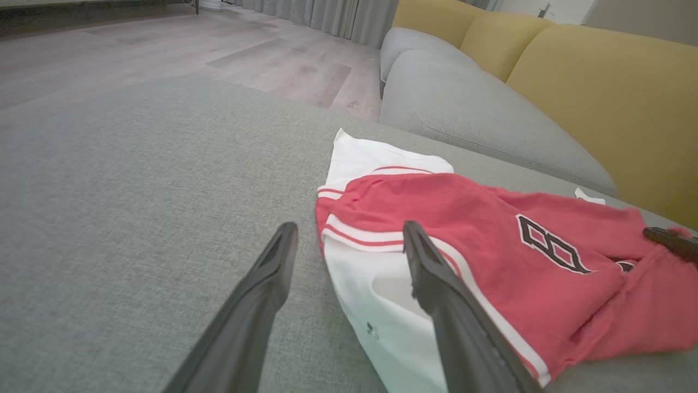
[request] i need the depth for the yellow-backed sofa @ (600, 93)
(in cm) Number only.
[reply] 79.6
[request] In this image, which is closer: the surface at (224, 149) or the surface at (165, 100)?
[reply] surface at (224, 149)
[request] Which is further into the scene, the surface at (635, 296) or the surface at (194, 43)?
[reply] surface at (194, 43)
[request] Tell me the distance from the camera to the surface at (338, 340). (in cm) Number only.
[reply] 14.4
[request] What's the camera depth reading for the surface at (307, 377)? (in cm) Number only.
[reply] 13.0
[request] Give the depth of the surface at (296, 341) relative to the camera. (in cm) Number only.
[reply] 13.9
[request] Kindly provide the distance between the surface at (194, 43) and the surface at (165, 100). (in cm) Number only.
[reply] 179.7
